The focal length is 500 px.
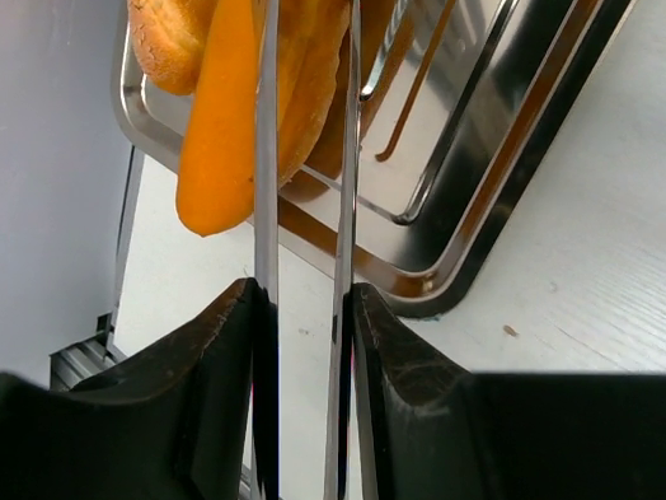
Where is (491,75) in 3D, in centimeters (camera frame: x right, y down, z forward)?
(6.6, -7.3, 20.8)

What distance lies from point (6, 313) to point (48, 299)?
0.034 metres

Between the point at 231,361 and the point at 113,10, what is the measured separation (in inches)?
11.96

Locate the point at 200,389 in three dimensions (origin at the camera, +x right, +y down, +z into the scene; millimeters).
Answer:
(-23, 24, 87)

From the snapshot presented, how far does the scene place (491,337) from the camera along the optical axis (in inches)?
9.49

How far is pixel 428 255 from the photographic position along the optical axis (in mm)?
245

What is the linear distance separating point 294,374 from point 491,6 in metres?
0.229

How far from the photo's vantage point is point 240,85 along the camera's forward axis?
0.668ft

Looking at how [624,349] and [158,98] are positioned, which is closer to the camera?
[624,349]

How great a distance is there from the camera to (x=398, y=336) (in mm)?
100

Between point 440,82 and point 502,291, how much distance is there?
3.91 inches

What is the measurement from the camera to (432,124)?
22.7 centimetres

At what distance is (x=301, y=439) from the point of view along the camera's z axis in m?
0.328

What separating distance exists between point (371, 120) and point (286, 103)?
0.058m

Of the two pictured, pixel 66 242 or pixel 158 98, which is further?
pixel 66 242

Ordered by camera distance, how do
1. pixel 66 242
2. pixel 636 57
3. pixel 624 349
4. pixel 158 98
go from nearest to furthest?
pixel 636 57
pixel 624 349
pixel 158 98
pixel 66 242

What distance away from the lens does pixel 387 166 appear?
0.244 meters

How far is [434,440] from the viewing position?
0.157 feet

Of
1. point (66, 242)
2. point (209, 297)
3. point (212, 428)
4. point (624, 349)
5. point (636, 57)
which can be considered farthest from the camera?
point (66, 242)

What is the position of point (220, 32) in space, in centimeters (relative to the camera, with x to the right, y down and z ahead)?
(-4.6, -8.8, 19.9)

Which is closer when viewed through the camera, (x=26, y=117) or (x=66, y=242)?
(x=26, y=117)

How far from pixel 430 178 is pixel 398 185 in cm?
1.7

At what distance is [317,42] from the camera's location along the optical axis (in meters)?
0.189
